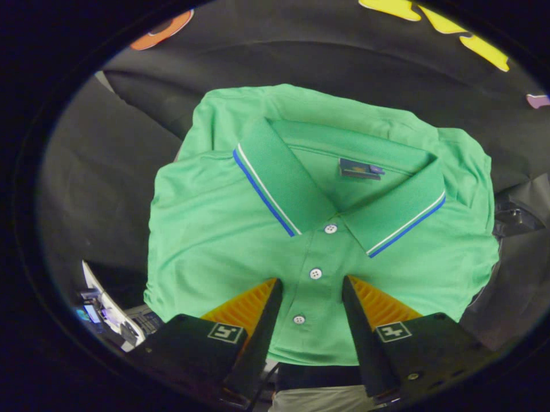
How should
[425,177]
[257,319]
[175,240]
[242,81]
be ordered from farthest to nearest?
[242,81], [175,240], [425,177], [257,319]

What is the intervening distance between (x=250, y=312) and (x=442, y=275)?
15.8cm

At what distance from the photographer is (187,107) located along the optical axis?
23.55 inches

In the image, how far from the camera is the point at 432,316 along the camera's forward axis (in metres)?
0.047

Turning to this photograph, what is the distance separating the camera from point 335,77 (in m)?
0.323

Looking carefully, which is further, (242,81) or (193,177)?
(242,81)

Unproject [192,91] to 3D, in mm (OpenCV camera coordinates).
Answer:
(-347, -484, 507)

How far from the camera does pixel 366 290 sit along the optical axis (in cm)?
9.6

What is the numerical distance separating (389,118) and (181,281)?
0.912 feet

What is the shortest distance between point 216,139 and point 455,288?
28.9 centimetres

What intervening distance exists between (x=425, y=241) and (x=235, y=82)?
0.677 meters

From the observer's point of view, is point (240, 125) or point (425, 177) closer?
point (425, 177)

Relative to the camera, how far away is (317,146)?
0.135m

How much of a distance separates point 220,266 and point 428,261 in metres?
0.171

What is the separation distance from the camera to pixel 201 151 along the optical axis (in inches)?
6.51

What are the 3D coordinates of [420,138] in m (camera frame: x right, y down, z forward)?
(0.148, -0.085, 0.136)

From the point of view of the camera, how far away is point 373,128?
0.147 metres

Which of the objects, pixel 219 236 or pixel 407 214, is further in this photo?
pixel 219 236

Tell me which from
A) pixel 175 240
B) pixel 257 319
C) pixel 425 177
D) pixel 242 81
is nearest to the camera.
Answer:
pixel 257 319

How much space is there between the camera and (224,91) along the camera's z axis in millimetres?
184

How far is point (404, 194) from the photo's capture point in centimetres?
11.1

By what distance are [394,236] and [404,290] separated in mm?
54

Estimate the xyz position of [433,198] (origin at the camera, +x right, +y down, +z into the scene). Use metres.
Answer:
(0.124, -0.007, 0.107)
